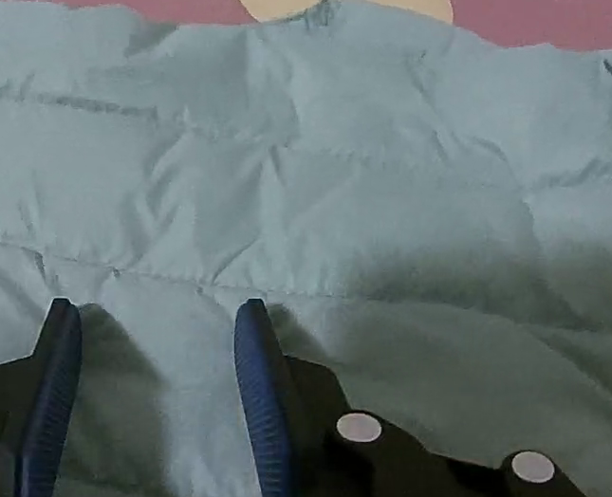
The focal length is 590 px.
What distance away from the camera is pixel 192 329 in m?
0.125

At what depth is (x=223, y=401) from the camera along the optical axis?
0.116 m

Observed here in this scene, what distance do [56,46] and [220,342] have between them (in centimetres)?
11.0

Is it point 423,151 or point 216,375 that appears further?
point 423,151

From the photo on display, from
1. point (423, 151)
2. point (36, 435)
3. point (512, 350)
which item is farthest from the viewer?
point (423, 151)

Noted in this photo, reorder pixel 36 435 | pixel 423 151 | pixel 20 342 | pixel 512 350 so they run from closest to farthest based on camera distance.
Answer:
pixel 36 435 < pixel 20 342 < pixel 512 350 < pixel 423 151

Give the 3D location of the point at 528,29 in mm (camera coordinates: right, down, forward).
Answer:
(116, -102, 261)

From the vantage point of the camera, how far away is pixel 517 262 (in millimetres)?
151

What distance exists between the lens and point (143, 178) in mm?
147

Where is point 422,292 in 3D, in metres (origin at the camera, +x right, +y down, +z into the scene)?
(0.029, 0.011, 0.141)

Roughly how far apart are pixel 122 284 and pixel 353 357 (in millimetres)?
55

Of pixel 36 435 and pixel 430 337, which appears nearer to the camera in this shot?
pixel 36 435

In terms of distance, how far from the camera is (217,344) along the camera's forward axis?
0.123m

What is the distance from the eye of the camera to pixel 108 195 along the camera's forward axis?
0.142 meters

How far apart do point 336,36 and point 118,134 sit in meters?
0.081

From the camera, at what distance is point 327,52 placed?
181 mm

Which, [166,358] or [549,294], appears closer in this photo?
[166,358]

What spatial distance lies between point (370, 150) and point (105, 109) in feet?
0.256

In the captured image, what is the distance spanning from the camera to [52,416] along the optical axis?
0.266ft

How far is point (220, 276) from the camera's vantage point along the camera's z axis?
5.30 inches

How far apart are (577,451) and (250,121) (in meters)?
0.125

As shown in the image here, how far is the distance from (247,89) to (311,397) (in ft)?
0.356

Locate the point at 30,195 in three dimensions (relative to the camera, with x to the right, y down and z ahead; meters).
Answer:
(-0.071, -0.013, 0.139)
